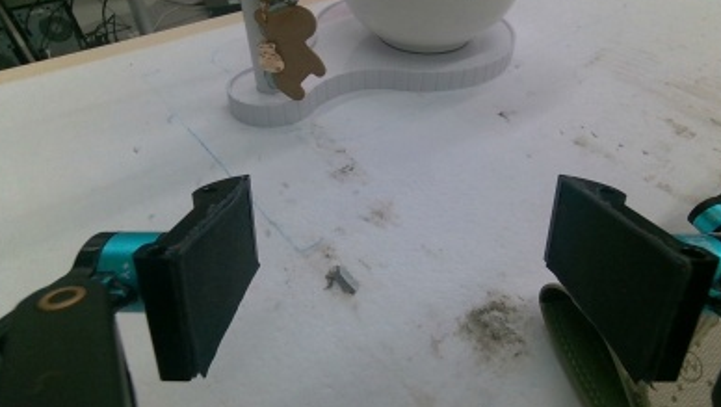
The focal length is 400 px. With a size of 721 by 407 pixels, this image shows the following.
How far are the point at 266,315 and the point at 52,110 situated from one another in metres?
0.223

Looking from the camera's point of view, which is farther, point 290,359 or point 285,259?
point 285,259

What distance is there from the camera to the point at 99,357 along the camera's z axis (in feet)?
0.173

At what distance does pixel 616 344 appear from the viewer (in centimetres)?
8.2

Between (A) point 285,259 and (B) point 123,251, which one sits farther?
(A) point 285,259

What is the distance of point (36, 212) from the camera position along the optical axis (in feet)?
0.648

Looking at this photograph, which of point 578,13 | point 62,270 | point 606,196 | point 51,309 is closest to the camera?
point 51,309

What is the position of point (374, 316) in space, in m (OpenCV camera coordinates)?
(0.006, 0.045, 0.162)

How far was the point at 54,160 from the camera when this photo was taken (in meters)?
0.227

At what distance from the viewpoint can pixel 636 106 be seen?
11.19 inches

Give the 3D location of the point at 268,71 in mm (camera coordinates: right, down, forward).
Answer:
(-54, -77, 233)

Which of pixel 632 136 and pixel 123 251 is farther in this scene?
pixel 632 136

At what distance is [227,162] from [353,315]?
0.395 ft

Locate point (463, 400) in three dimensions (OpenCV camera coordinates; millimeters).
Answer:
(36, 68, 140)

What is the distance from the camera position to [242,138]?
0.807ft

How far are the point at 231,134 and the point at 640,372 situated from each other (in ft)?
0.754

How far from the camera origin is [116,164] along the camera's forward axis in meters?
0.226

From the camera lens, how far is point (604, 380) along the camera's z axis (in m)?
0.135

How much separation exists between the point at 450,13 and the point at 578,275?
21.5 cm

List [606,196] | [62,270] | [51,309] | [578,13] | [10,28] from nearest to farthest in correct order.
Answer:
[51,309], [606,196], [62,270], [578,13], [10,28]

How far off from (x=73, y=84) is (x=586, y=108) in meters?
0.369

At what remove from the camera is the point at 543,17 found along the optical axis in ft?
1.373

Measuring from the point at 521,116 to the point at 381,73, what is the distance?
3.98 inches
